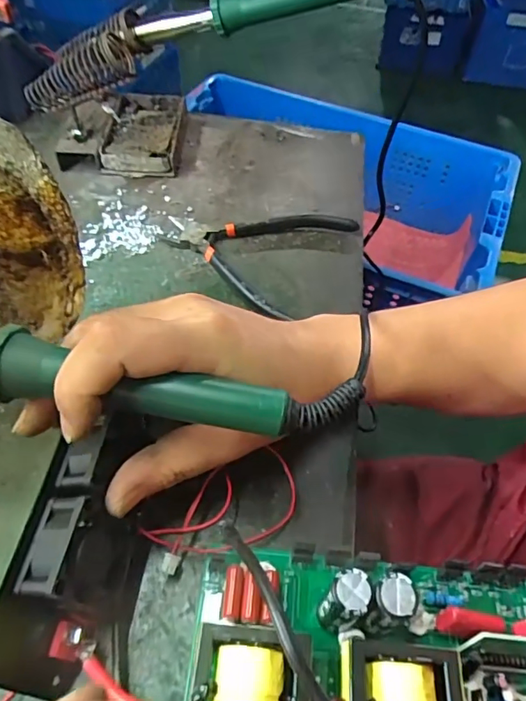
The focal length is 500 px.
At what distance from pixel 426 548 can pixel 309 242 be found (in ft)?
0.88

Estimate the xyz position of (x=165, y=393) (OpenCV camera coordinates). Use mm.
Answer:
(-41, 18, 215)

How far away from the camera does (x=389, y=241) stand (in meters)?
1.00

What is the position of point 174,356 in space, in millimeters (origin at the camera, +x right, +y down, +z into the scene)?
(-36, 3, 207)

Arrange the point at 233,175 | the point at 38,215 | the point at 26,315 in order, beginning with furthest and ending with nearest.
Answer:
the point at 233,175
the point at 26,315
the point at 38,215

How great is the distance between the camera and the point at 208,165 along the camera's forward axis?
46.5cm

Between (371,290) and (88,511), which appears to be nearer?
(88,511)

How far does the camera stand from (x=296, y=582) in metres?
0.25

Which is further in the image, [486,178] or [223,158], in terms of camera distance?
[486,178]

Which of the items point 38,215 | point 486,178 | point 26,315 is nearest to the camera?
point 38,215

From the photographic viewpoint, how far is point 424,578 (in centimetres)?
25.2

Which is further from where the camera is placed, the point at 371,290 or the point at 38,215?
the point at 371,290

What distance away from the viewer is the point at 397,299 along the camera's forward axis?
0.70 m

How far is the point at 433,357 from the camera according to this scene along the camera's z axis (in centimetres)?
28.9

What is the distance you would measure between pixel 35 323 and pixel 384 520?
308 mm

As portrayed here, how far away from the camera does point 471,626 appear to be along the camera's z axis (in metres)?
0.22

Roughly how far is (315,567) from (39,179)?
0.771 feet

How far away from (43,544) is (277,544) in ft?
0.37

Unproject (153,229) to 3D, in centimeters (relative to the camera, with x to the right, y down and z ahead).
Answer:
(-8.9, -9.9, 40.9)

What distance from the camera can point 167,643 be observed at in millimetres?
233

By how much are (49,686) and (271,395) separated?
148 millimetres

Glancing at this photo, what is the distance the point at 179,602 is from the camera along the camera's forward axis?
24.4 cm

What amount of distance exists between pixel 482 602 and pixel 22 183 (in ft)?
0.99
